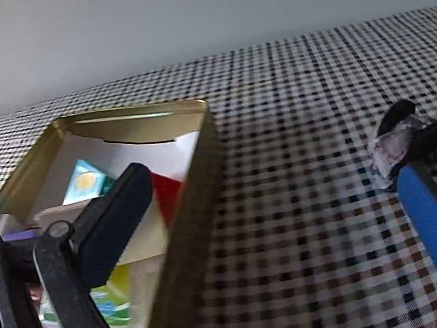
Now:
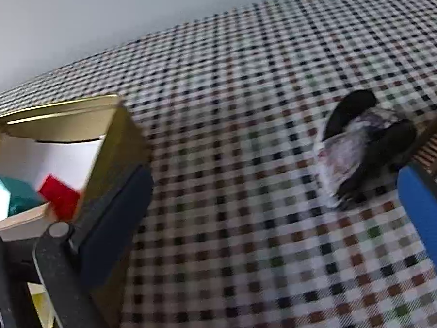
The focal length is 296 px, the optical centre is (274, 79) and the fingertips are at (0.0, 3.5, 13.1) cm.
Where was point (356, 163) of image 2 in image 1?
[403, 152]
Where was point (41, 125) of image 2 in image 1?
[116, 125]
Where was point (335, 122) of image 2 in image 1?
[385, 124]
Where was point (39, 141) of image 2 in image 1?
[107, 141]
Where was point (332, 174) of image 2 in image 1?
[386, 159]
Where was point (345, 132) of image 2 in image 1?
[393, 131]
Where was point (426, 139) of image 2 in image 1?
out of view
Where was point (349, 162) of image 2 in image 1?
[398, 151]
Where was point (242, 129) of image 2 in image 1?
[306, 134]
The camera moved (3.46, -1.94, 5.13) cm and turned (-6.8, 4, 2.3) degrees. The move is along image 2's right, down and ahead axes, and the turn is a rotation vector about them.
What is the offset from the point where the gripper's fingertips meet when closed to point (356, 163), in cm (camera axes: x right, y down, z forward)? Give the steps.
In image 1: (403, 152)
Lens distortion: large, but it mostly cancels out here
Without the rotation = (403, 152) rotated by (6.8, -4, -2.3) degrees = (379, 110)
Parallax in y = 110 − 163 = -53 px
Pixels from centre = 110 − 79 = 31 px
Depth = (focal length × move down − pixels from centre × move ahead) / parallax = (296 × (-1.94) − 31 × 5.13) / (-53) = (-574.24 − 159.03) / (-53) = -733.27 / (-53) = 13.8 cm
Right of the camera ≈ 4.0 cm
Down from the camera ≈ 4.1 cm
Offset = (right, down, depth) − fingertips = (4.0, 4.1, 13.8) − (0.0, 3.5, 13.1) = (4.0, 0.6, 0.7) cm
Between the fingers? maybe
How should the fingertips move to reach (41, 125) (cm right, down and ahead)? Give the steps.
In image 1: (116, 125)
Lens distortion: too large to triangulate
Depth ≈ 20.5 cm
Right of the camera ≈ -21.1 cm
Down from the camera ≈ 4.1 cm
Offset = (right, down, depth) − fingertips = (-21.1, 4.1, 20.5) − (0.0, 3.5, 13.1) = (-21.1, 0.6, 7.4) cm
Between the fingers? no
